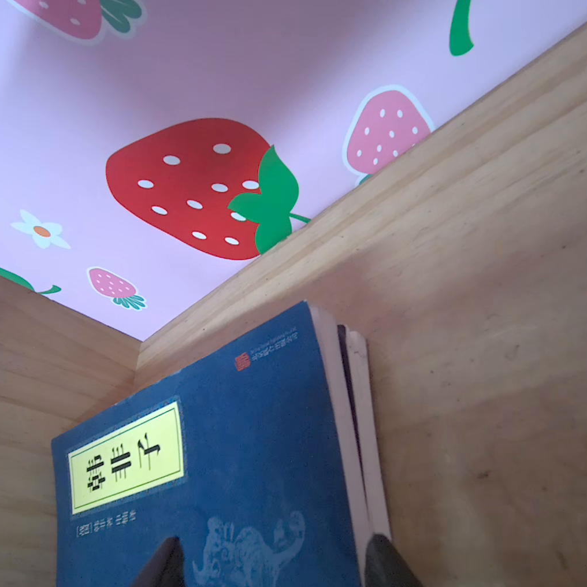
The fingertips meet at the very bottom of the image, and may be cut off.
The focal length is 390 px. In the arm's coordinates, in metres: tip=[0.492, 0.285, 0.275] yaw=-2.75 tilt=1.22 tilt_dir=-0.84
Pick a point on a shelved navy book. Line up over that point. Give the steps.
Shelved navy book: at (225, 460)
Where the gripper would land: (330, 572)
Gap right in the image ≈ -0.038 m
Gap up in the image ≈ 0.036 m
Image right, in the arm's axes = (cos(yaw), sin(yaw)) = (cos(-2.75), sin(-2.75)) = (-0.924, -0.382)
Image up, in the arm's axes = (-sin(yaw), cos(yaw)) = (0.382, -0.924)
Move = gap right × image right + gap up × image up = -0.038 × (-0.924, -0.382) + 0.036 × (0.382, -0.924) = (0.049, -0.019) m
Goal = tip + move = (0.492, 0.285) + (0.049, -0.019) = (0.541, 0.266) m
Length of the move = √(0.049² + (-0.019)²) = 0.053 m
Lined up before moving (within 0.02 m)? 0.053 ≥ 0.02, so no
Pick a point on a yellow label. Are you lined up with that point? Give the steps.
Yellow label: at (136, 458)
Where the gripper would land: (330, 572)
Gap right in the image ≈ -0.095 m
Gap up in the image ≈ 0.049 m
Image right, in the arm's axes = (cos(yaw), sin(yaw)) = (cos(-2.75), sin(-2.75)) = (-0.924, -0.382)
Image up, in the arm's axes = (-sin(yaw), cos(yaw)) = (0.382, -0.924)
Move = gap right × image right + gap up × image up = -0.095 × (-0.924, -0.382) + 0.049 × (0.382, -0.924) = (0.106, -0.009) m
Goal = tip + move = (0.492, 0.285) + (0.106, -0.009) = (0.598, 0.276) m
Length of the move = √(0.106² + (-0.009)²) = 0.106 m
Lined up (within 0.02 m)? 0.106 ≥ 0.02, so no
